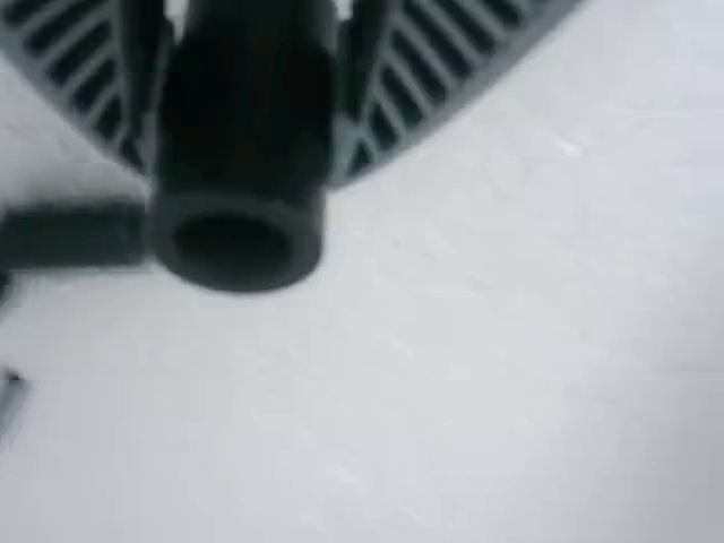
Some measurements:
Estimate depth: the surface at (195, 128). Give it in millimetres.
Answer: 62
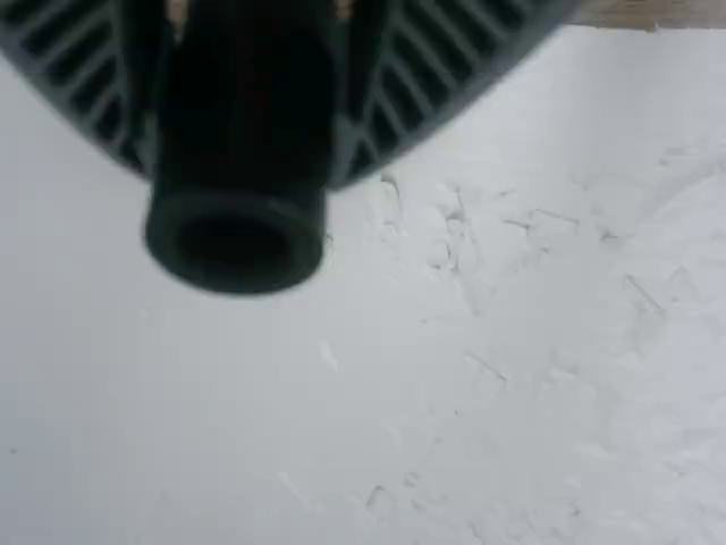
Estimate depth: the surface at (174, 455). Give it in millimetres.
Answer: 275
